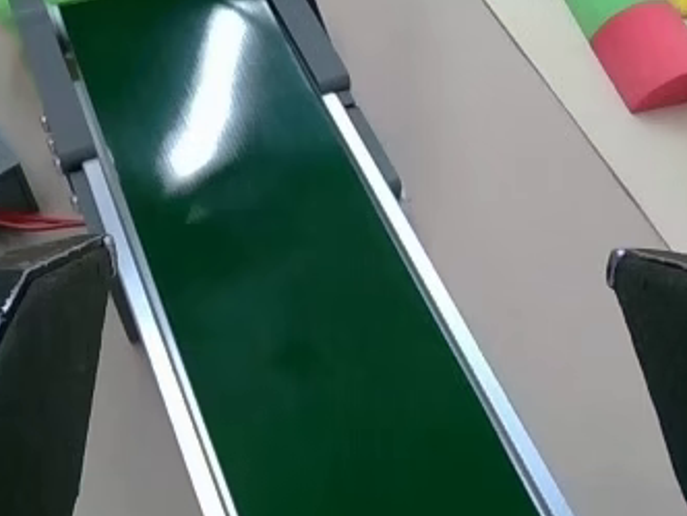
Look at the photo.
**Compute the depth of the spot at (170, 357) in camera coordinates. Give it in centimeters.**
24.8 cm

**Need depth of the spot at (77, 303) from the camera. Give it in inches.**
3.4 in

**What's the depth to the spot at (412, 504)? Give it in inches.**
9.0 in

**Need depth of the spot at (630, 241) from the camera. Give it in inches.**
14.0 in

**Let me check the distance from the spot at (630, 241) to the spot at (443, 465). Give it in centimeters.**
16.6 cm

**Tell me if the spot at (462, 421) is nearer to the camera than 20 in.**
yep

